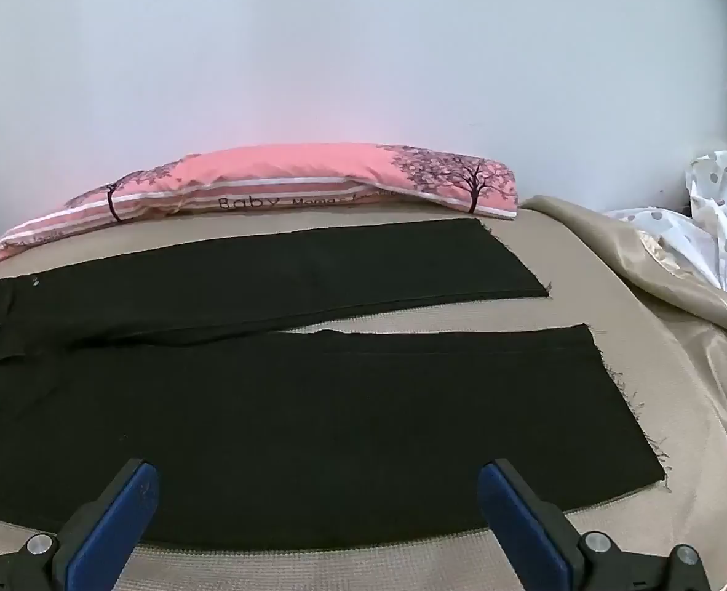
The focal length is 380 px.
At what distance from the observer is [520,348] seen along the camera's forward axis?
348mm

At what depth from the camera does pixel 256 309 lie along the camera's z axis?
373 millimetres

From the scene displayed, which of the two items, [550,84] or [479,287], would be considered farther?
[550,84]

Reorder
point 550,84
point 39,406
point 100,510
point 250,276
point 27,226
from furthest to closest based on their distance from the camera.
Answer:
point 550,84, point 27,226, point 250,276, point 39,406, point 100,510

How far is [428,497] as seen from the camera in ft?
0.730

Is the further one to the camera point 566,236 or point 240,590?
point 566,236

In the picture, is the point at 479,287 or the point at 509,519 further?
the point at 479,287

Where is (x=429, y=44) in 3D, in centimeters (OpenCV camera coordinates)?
(13.4, -46.8, 58.8)

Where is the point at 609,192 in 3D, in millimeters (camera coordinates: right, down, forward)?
(603, -273, 769)

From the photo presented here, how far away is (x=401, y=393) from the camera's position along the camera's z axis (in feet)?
0.972

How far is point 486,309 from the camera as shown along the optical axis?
1.301 feet

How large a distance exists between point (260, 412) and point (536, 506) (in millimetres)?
234

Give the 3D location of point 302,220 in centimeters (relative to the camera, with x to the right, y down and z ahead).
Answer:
(-8.6, -11.0, 53.7)

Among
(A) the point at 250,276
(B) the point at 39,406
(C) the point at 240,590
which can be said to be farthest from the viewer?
(A) the point at 250,276

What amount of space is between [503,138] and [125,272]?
0.715 metres

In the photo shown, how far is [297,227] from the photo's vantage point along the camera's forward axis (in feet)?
1.706

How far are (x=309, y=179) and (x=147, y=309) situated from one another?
0.290m

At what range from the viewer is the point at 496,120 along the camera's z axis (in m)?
0.678

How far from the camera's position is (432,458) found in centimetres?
24.9

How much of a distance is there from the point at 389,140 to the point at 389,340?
485mm

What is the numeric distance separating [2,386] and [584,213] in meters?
0.877

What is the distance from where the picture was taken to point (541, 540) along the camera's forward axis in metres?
0.067

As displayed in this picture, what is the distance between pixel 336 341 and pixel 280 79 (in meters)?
0.527
